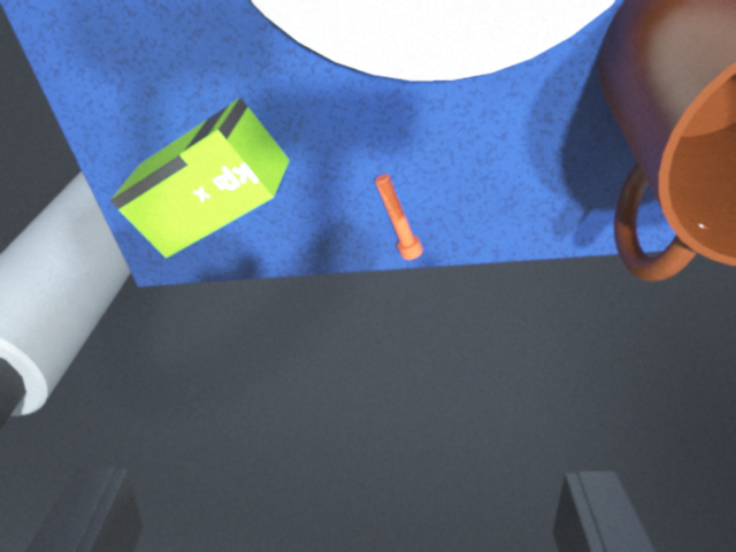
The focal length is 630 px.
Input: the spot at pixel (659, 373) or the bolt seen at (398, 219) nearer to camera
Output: bolt seen at (398, 219)
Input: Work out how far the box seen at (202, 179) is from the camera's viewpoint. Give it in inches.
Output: 11.6
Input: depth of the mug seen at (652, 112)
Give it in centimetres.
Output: 21.1
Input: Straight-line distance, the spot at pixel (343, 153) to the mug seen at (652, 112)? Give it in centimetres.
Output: 15.7
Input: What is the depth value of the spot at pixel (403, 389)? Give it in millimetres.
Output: 1375
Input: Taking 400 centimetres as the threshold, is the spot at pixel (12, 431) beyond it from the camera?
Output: No
